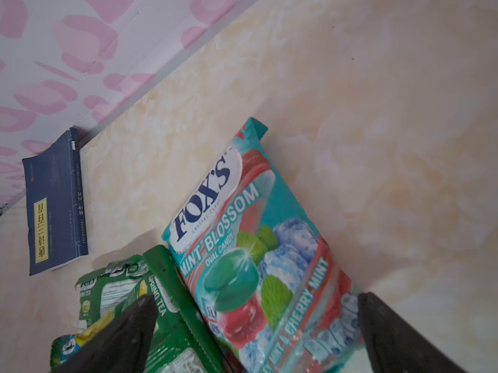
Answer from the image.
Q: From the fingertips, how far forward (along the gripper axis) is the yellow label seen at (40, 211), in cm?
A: That'd be 22.6 cm.
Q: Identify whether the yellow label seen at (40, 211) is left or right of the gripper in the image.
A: Going by the photo, left.
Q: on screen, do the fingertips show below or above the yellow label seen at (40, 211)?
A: In the photo, the fingertips are below the yellow label seen at (40, 211).
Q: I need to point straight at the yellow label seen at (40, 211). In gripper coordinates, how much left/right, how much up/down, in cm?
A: Move the gripper 34.1 cm left and 10.0 cm down.
